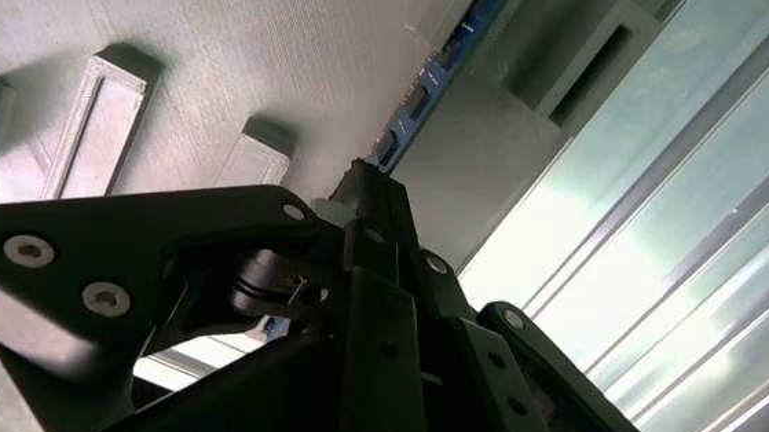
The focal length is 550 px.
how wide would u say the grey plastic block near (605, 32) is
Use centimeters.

Approx. 2.2 cm

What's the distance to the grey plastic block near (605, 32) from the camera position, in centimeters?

Approx. 13.9 cm

